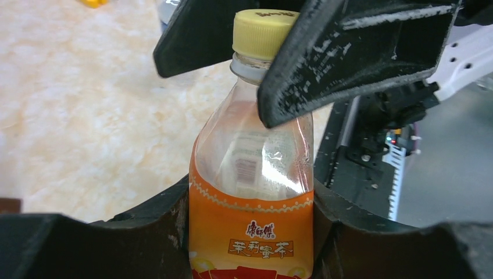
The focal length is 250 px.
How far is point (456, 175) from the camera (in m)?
0.499
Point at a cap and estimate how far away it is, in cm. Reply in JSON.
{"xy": [262, 26], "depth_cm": 8.1}
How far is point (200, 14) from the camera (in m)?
0.113
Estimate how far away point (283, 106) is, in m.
0.071
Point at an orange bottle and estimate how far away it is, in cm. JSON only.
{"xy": [250, 242], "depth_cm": 9.2}
